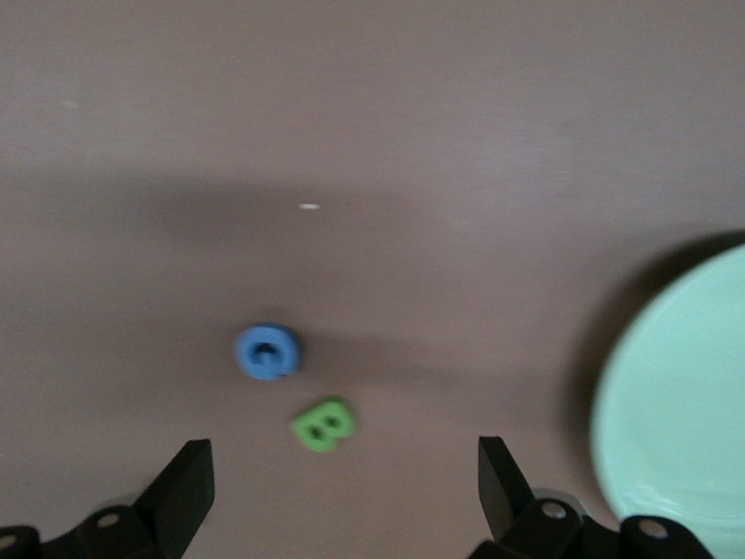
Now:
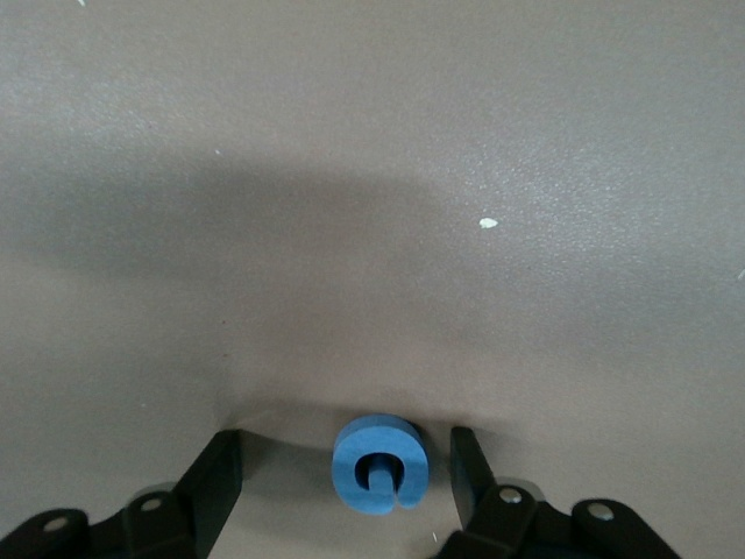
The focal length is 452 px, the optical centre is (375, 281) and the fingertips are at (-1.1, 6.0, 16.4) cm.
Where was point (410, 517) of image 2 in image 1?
[289, 382]
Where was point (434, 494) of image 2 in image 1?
[304, 370]
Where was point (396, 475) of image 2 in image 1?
[277, 357]
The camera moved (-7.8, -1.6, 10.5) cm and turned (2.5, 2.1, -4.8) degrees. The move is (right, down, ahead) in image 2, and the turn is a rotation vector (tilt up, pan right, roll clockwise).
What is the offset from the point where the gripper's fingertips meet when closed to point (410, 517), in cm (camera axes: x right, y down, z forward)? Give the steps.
Same point in image 1: (289, 382)
Lens distortion: small
Corrected for the turn = (289, 382) rotated by (-2.5, -2.1, 4.8) degrees = (262, 395)
Disparity in x = 262 − 410 = -148 px
Pixels from centre = 262 − 375 = -113 px
Depth = (focal length × move right − pixels from centre × move ahead) ÷ disparity = (452 × (-7.8) − (-113) × 10.5) ÷ (-148) = (-3525.6 − (-1186.5)) ÷ (-148) = -2339.1 ÷ (-148) = 15.8 cm
Right of the camera = (x − centre x) × depth ÷ focal length = (410 − 375) × 15.8 ÷ 452 = 1.2 cm
Down from the camera = (y − centre y) × depth ÷ focal length = (517 − 281) × 15.8 ÷ 452 = 8.2 cm
From the fingertips = (right, down, depth) − fingertips = (1.2, 8.2, 15.8) − (-1.1, 6.0, 16.4) = (2.3, 2.2, -0.6) cm
Between the fingers? no
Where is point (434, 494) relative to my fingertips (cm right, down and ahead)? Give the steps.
Same point in image 1: (304, 370)
Lens distortion: small
Corrected for the turn = (304, 370) rotated by (-2.5, -2.1, 4.8) degrees = (278, 384)
Disparity in x = 278 − 434 = -156 px
Pixels from centre = 278 − 375 = -97 px
Depth = (focal length × move right − pixels from centre × move ahead) ÷ disparity = (452 × (-7.8) − (-97) × 10.5) ÷ (-156) = (-3525.6 − (-1018.5)) ÷ (-156) = -2507.1 ÷ (-156) = 16.1 cm
Right of the camera = (x − centre x) × depth ÷ focal length = (434 − 375) × 16.1 ÷ 452 = 2.1 cm
Down from the camera = (y − centre y) × depth ÷ focal length = (494 − 281) × 16.1 ÷ 452 = 7.6 cm
From the fingertips = (right, down, depth) − fingertips = (2.1, 7.6, 16.1) − (-1.1, 6.0, 16.4) = (3.2, 1.6, -0.3) cm
Between the fingers? maybe
